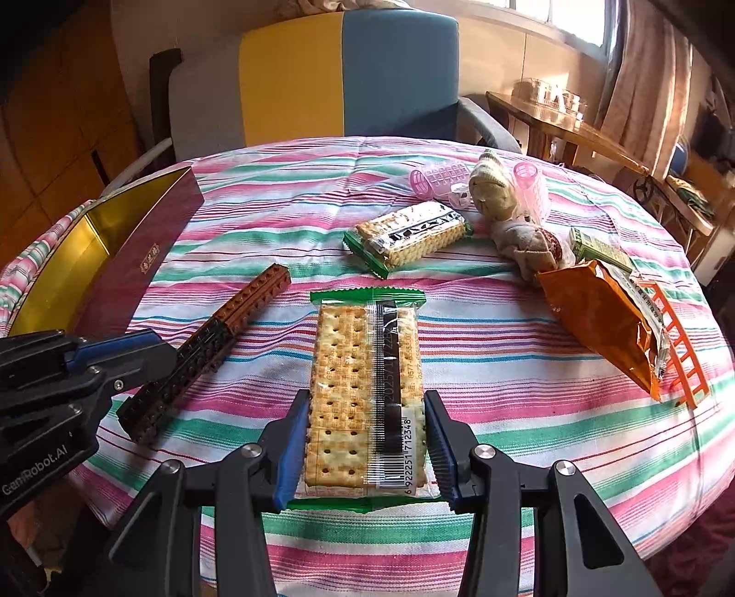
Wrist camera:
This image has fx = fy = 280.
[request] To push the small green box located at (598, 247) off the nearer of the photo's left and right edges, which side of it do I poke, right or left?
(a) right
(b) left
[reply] b
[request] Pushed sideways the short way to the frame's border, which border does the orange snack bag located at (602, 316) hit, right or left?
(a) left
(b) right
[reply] b
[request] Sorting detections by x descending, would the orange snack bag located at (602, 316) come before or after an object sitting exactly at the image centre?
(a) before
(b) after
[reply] a
